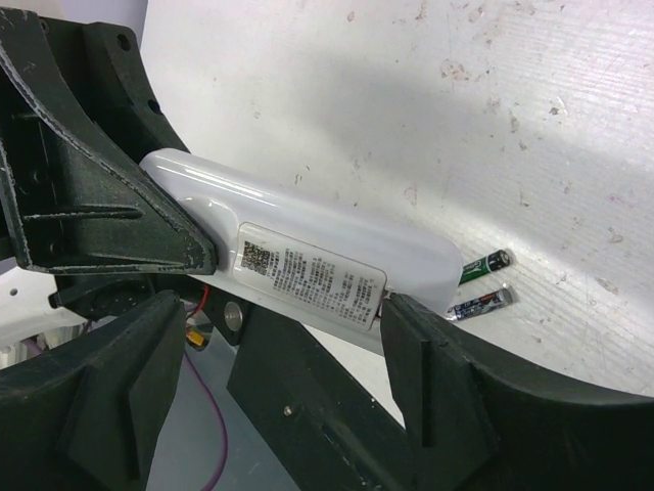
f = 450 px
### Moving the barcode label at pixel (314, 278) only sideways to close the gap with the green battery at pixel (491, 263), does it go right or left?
right

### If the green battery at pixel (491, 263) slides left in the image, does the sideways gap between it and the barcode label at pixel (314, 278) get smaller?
yes

